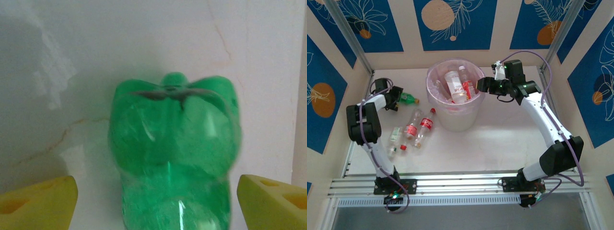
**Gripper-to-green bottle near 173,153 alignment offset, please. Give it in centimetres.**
right 0.6 / up 2.7

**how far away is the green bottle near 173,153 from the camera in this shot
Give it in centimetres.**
7.2

